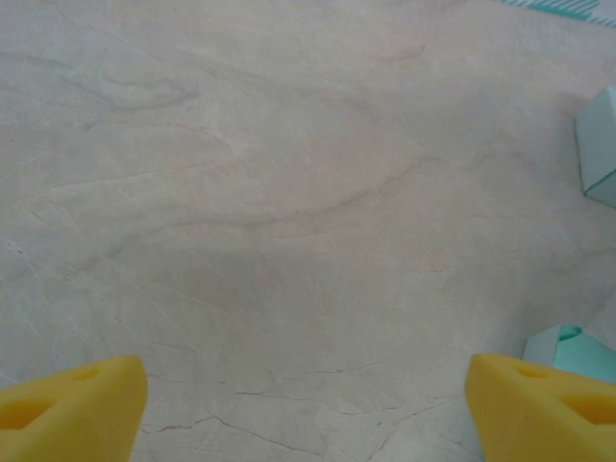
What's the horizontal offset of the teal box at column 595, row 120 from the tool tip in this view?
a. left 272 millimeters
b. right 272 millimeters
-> b. right 272 millimeters
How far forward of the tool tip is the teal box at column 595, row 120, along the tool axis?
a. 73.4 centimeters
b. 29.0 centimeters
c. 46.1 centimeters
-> b. 29.0 centimeters
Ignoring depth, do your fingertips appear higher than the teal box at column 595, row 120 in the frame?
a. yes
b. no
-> b. no
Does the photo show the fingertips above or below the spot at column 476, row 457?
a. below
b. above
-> b. above
